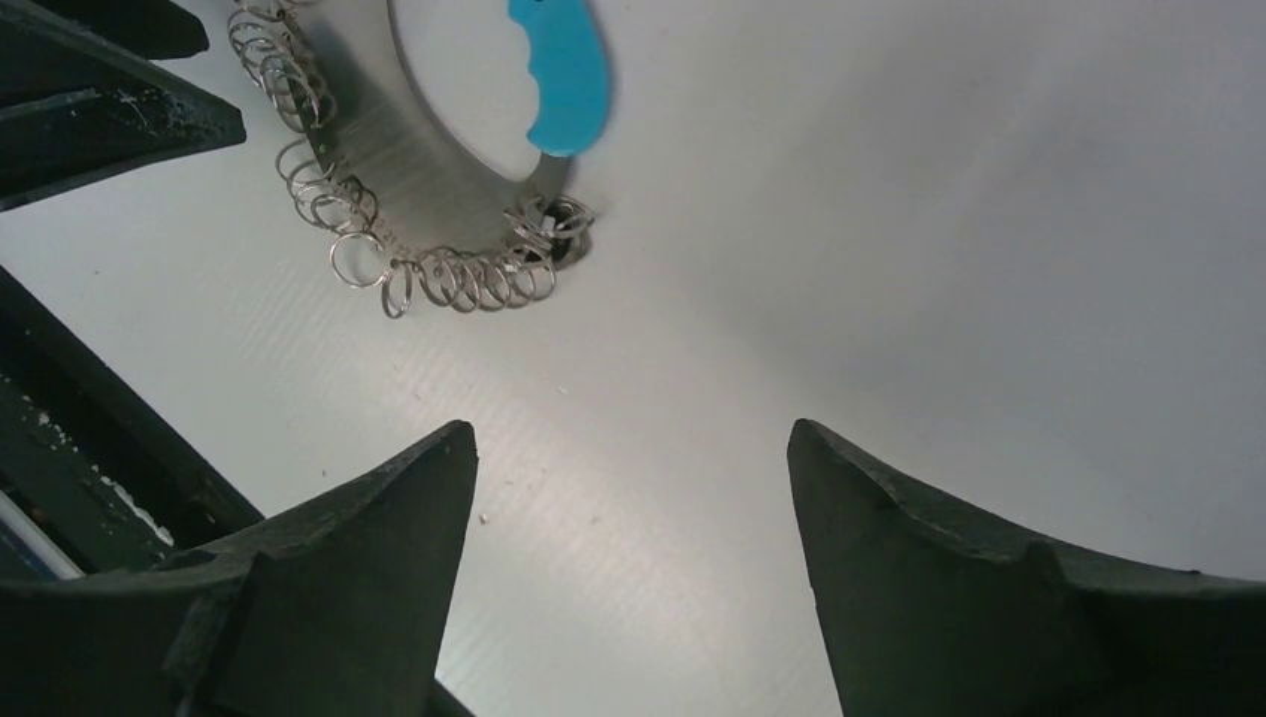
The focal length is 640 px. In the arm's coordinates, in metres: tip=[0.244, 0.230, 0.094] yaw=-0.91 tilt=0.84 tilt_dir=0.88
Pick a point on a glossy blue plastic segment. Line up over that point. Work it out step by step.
Glossy blue plastic segment: pixel (569, 67)
Where the gripper would land: (688, 388)
Gap right in the picture ≈ -0.044 m
Gap up in the picture ≈ 0.116 m
Picture right, in the arm's axes = (cos(yaw), sin(yaw)) = (cos(-0.91), sin(-0.91)) = (0.614, -0.790)
Picture up, in the arm's axes = (-sin(yaw), cos(yaw)) = (0.790, 0.614)
Move = gap right · picture right + gap up · picture up = -0.044 · (0.614, -0.790) + 0.116 · (0.790, 0.614) = (0.065, 0.106) m
Goal = tip + move = (0.244, 0.230) + (0.065, 0.106) = (0.309, 0.336) m
Length of the move = √(0.065² + 0.106²) = 0.124 m
Lined up already (within 0.02 m)? 0.124 ≥ 0.02, so no
